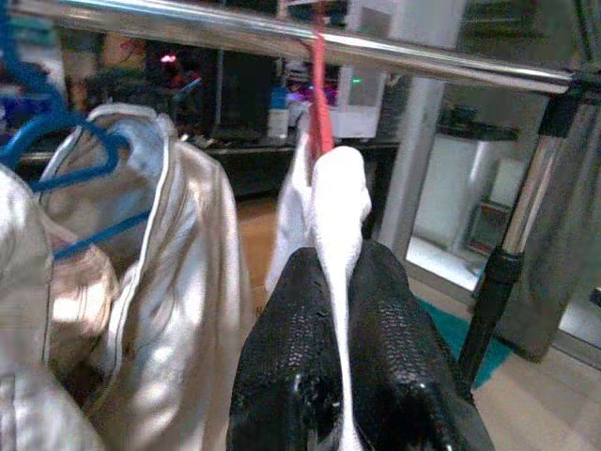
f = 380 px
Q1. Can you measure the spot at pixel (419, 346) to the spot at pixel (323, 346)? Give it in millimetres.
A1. Roughly 15 millimetres in a straight line.

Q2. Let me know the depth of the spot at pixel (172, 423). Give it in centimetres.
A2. Close to 29.9 centimetres.

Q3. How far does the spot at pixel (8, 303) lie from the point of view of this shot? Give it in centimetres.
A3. Approximately 17.9 centimetres.

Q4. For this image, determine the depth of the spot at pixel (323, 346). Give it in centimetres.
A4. Roughly 6.2 centimetres from the viewpoint.

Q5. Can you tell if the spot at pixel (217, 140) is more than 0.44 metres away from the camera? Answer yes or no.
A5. yes

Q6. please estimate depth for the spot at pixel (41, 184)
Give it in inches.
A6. Maybe 8.4 inches.

